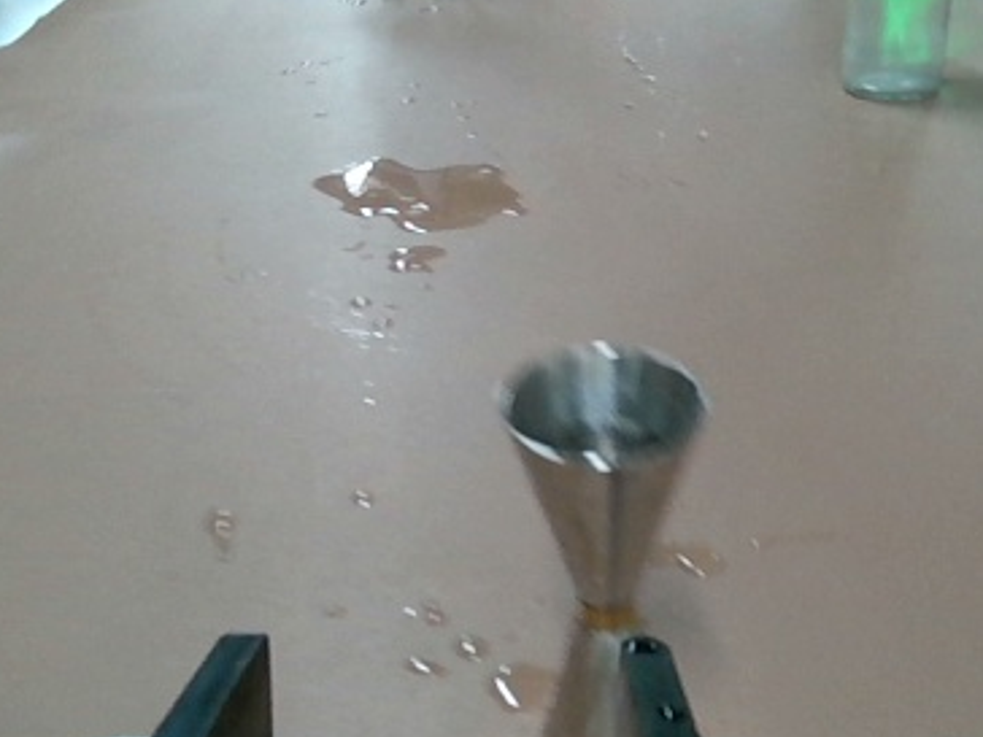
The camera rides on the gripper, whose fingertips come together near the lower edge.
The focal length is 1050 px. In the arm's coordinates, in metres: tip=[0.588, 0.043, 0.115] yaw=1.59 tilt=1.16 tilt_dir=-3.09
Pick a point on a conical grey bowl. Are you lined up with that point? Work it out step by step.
Conical grey bowl: pixel (600, 452)
Going straight down, the gripper lands: below the picture
Gap right in the picture ~ 0.033 m
Gap up in the picture ~ 0.139 m
Picture right, in the arm's axes = (cos(yaw), sin(yaw)) = (cos(1.59), sin(1.59)) = (-0.019, 1.000)
Picture up, in the arm's axes = (-sin(yaw), cos(yaw)) = (-1.000, -0.019)
Move = gap right * picture right + gap up * picture up = 0.033 * (-0.019, 1.000) + 0.139 * (-1.000, -0.019) = (-0.140, 0.030) m
Target = tip + move = (0.588, 0.043) + (-0.140, 0.030) = (0.448, 0.073) m
Distance to move = sqrt((-0.140)**2 + 0.030**2) = 0.143 m
Lined up (within 0.02 m)? 0.143 >= 0.02, so no
